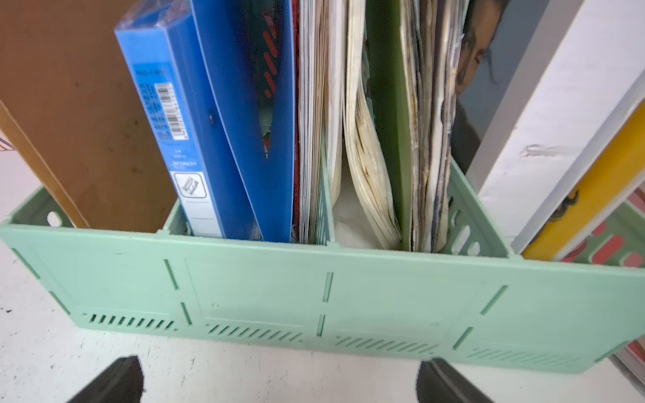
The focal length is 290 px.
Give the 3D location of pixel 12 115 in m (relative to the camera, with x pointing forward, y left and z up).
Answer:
(0.105, 0.129, 0.033)

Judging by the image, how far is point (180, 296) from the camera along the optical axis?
151 millimetres

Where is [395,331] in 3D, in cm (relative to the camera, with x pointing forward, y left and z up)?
(17.2, -4.1, -7.2)

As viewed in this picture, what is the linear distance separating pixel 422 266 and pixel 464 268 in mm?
19

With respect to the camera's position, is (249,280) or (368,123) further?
(368,123)

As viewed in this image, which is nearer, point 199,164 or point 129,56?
point 129,56

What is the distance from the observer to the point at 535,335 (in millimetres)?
172

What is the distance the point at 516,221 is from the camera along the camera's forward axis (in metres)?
0.181

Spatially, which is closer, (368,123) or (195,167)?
(195,167)

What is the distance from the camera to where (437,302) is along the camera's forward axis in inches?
6.09

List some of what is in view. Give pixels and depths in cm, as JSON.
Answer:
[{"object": "mint-green file organiser", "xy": [333, 292], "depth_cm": 14.9}]

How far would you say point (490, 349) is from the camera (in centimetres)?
18.4

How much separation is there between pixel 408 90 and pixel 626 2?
7.5 cm

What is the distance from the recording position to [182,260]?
133mm

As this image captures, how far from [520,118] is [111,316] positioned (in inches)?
9.67

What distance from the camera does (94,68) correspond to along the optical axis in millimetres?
139

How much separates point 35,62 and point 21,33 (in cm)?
1.0

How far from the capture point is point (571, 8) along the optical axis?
12.4 centimetres
